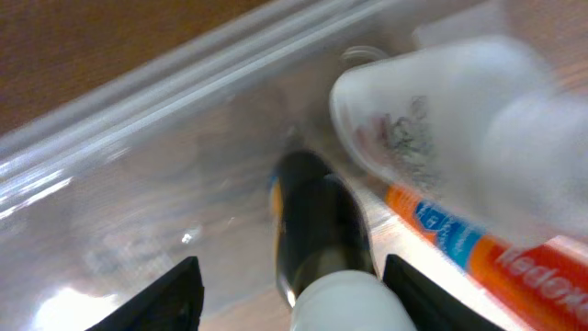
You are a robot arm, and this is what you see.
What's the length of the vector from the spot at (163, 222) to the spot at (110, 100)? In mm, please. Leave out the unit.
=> 70
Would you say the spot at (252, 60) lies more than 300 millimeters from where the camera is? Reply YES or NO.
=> NO
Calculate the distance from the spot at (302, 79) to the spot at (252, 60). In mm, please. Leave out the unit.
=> 28
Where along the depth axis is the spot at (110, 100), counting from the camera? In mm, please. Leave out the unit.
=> 149
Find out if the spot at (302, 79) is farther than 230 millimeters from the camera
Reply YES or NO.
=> NO
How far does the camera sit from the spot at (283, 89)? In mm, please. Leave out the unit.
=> 160
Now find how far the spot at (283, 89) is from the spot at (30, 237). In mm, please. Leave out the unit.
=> 158
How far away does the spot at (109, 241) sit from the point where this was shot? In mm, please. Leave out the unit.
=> 166
